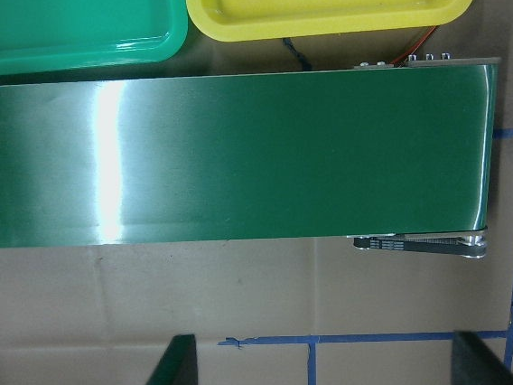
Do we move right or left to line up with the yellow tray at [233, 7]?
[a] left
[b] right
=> a
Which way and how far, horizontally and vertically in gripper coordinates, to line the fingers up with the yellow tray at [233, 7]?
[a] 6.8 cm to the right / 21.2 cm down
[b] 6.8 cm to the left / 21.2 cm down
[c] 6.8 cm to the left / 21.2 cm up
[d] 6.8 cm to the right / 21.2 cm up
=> c
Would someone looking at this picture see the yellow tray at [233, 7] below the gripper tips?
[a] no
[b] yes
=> a
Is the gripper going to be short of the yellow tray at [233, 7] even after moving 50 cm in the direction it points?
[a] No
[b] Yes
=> a
